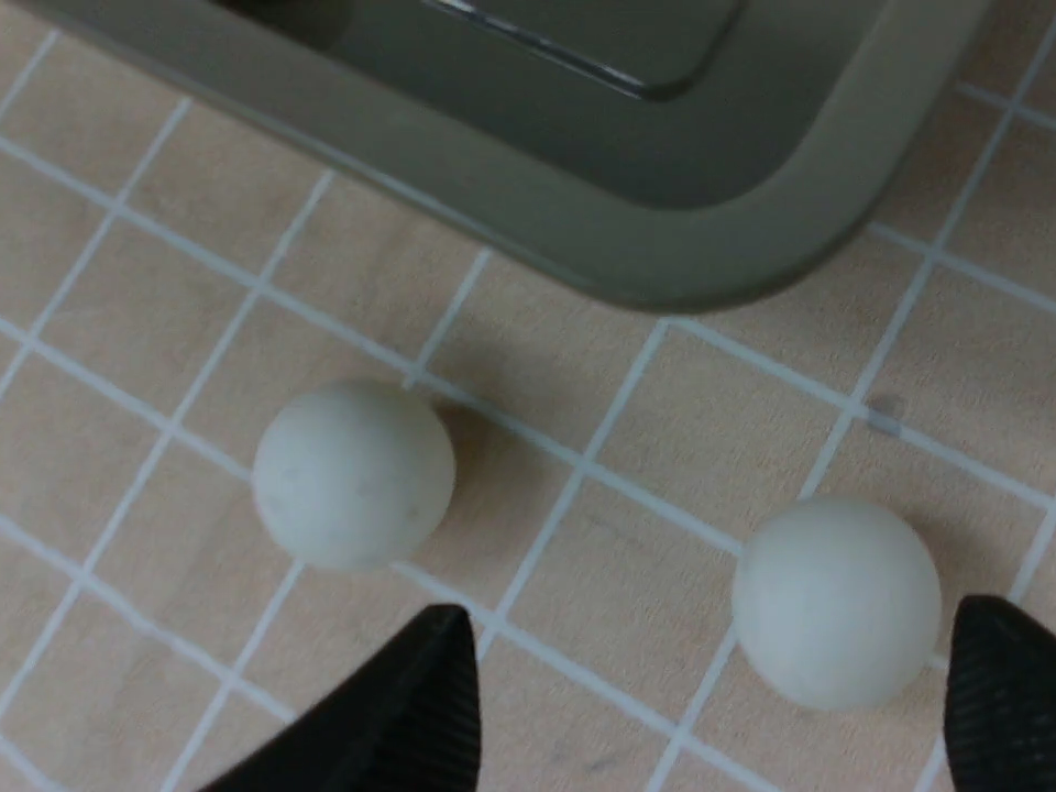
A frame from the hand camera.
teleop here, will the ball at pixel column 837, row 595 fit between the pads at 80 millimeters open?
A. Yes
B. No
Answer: A
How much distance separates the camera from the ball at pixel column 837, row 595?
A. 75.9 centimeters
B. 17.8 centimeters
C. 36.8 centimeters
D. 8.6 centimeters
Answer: B
